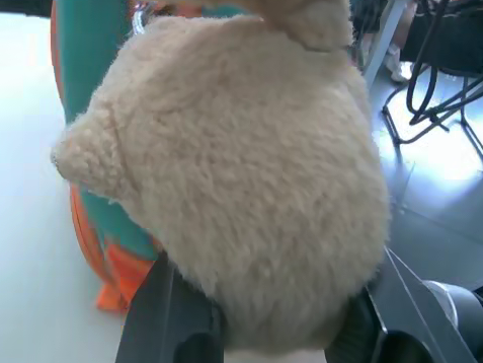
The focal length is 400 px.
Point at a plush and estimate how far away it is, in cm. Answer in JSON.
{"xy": [223, 129], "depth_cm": 6.3}
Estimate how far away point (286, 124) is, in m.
0.062
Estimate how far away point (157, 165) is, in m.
0.064
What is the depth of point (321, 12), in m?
0.064
